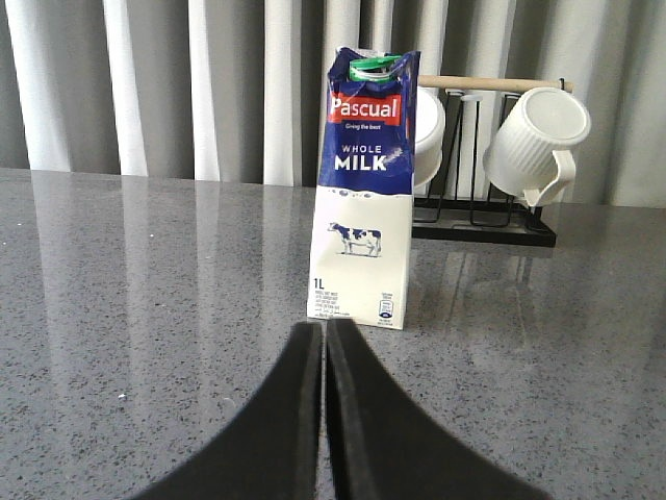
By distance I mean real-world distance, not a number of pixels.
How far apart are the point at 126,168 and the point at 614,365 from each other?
70.7 centimetres

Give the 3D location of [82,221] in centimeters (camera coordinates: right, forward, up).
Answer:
(-28.8, 58.9, 0.6)

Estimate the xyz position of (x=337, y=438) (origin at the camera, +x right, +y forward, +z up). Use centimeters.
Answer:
(0.1, 8.1, -3.3)

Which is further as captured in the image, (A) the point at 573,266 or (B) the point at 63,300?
(A) the point at 573,266

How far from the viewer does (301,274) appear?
18.70 inches

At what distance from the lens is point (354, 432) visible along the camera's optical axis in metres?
0.071

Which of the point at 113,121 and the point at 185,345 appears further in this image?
the point at 113,121

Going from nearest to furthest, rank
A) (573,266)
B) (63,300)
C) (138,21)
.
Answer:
(63,300) < (573,266) < (138,21)

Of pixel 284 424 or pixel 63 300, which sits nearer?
pixel 284 424

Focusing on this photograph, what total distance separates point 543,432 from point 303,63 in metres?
0.596

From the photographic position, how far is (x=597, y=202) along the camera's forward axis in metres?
0.785

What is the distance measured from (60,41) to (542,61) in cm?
69.4

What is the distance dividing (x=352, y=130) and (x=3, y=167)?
2.409 feet

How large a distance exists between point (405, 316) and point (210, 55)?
50.1 cm

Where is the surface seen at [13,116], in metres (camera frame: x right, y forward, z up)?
(-0.502, 0.805, 0.173)

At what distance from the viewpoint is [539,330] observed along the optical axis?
39.3 centimetres

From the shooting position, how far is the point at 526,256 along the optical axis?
0.540 m

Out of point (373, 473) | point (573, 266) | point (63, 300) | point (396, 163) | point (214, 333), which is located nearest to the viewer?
point (373, 473)

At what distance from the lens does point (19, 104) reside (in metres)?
0.800

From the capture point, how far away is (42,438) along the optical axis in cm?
26.9

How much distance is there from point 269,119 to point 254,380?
511mm

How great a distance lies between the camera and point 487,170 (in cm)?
58.4

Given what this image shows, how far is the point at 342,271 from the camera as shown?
367 millimetres
